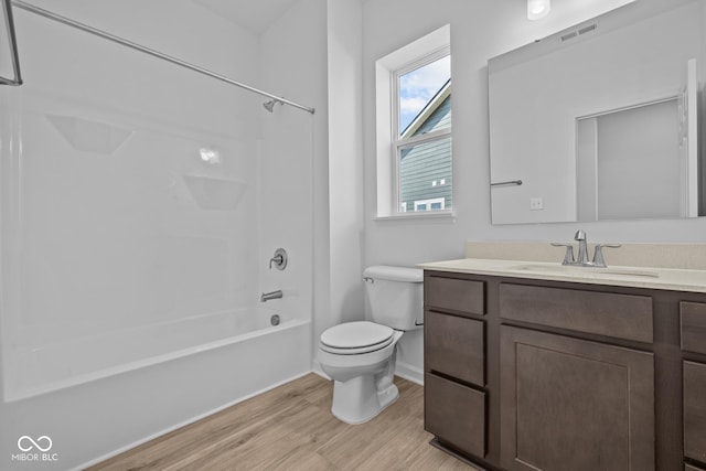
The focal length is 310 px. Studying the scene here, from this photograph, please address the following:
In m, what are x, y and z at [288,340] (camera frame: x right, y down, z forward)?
(-0.43, 0.71, 2.08)

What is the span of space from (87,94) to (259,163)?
1188 mm

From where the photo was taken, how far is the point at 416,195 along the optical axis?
89.3 inches

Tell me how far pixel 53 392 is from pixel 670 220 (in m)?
2.58

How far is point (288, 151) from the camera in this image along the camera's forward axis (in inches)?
98.0

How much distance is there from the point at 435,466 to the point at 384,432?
295mm

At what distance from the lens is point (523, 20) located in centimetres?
162

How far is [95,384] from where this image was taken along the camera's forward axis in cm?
132

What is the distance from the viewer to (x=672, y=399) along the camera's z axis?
878mm

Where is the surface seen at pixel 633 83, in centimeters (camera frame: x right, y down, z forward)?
(120, -65, 131)

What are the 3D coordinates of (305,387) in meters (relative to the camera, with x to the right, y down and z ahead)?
(-0.31, 0.98, 1.99)

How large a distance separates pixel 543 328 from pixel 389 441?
0.91 m

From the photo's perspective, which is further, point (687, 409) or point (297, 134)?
point (297, 134)

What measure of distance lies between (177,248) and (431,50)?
92.1 inches

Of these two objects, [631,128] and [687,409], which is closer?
[687,409]

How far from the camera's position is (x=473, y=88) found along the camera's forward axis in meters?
1.81

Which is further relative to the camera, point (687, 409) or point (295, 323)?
point (295, 323)

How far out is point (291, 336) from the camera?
2100 mm

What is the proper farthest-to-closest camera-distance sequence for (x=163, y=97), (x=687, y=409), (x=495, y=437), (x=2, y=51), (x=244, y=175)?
(x=244, y=175), (x=163, y=97), (x=2, y=51), (x=495, y=437), (x=687, y=409)

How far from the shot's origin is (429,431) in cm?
142

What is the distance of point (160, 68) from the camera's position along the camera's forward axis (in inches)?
88.4

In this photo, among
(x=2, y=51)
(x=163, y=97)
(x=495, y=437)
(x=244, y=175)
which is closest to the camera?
(x=495, y=437)

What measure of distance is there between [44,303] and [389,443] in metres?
2.09
